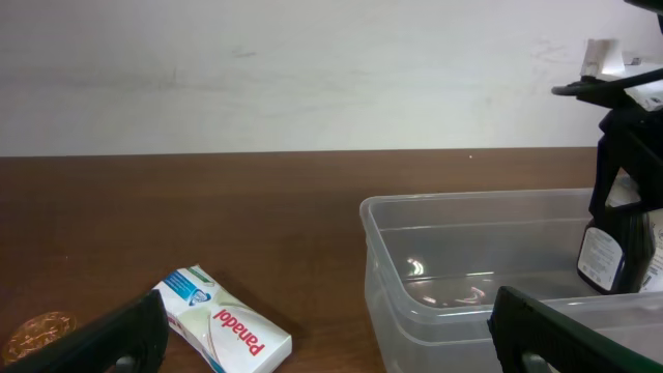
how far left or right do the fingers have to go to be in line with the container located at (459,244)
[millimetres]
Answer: 124 mm right.
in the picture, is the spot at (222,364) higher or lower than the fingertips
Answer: Lower.
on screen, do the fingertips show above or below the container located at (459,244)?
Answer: Below.
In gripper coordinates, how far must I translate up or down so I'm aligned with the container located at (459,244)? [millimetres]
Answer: 122 mm down.
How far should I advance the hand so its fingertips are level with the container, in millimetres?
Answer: Approximately 199 mm.
